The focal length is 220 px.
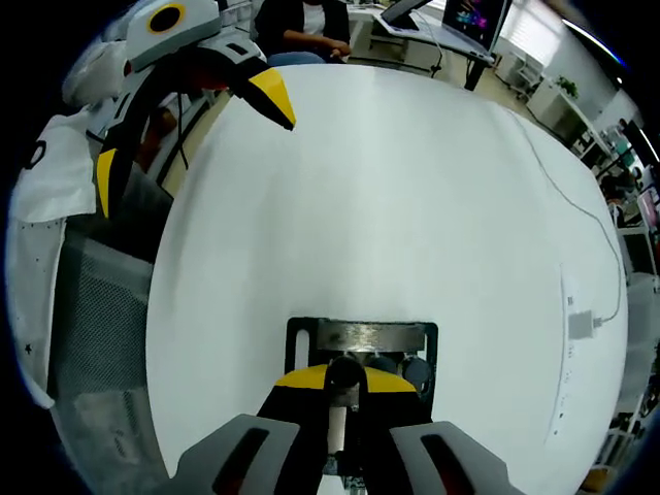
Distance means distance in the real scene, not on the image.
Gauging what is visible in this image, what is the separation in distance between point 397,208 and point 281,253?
0.421 feet

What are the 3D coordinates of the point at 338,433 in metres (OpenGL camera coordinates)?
(0.000, -0.140, -0.140)

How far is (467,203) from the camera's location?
230 mm

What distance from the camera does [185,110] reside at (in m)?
1.07

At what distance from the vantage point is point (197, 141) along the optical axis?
3.785 ft

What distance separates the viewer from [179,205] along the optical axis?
218 mm

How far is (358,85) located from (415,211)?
0.903 ft

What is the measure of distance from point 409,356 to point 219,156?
31.6cm

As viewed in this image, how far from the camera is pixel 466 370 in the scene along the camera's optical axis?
0.582 ft

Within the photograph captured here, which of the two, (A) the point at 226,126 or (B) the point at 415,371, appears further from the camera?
(A) the point at 226,126

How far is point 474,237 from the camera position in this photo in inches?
8.57

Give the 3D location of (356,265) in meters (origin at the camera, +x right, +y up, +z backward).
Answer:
(0.016, -0.003, -0.204)

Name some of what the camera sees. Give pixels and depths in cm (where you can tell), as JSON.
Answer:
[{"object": "stopper", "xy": [344, 372]}, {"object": "vial", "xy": [337, 429], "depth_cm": 14.1}]

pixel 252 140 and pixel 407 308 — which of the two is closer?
pixel 407 308

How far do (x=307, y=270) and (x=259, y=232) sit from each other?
2.55 inches

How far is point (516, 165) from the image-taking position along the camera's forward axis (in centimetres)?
26.3

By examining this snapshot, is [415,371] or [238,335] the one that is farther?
[238,335]

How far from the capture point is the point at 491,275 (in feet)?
0.68
